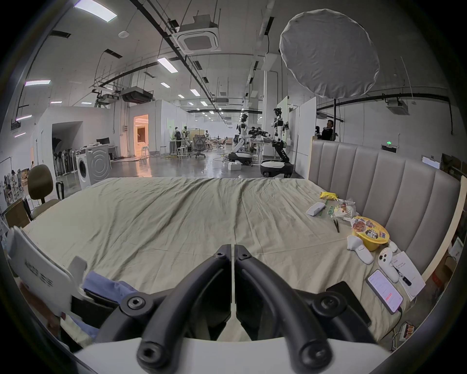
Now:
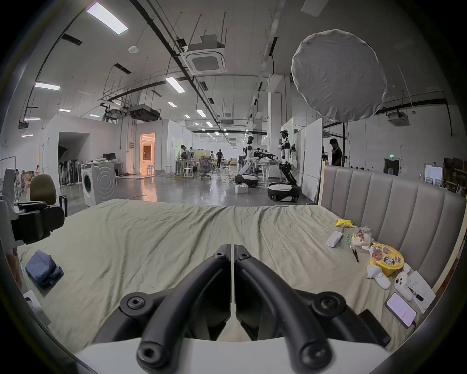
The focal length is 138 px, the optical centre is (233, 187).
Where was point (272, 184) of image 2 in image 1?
[265, 161]
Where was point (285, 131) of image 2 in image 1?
[279, 109]
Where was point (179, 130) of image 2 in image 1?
[173, 110]
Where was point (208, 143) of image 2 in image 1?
[203, 122]
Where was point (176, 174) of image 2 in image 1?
[170, 154]
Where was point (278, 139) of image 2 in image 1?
[274, 118]
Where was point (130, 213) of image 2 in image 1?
[122, 188]
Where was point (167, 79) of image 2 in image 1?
[159, 60]
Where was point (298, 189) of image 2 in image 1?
[290, 166]
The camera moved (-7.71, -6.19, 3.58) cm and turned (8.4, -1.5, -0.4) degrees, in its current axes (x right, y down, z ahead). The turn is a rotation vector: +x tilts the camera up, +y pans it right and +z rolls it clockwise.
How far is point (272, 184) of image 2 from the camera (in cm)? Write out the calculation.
Match in image 1: (265, 161)
Lens distortion: small
Corrected for the turn = (265, 161) rotated by (-8.4, 1.5, 0.4) degrees = (268, 182)
Disparity in x = 268 − 272 = -4 px, too small to triangulate
Estimated depth ≈ 303.8 cm
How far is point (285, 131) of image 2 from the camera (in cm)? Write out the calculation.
Match in image 1: (279, 109)
Lens distortion: too large to triangulate
Estimated depth ≈ 269.6 cm
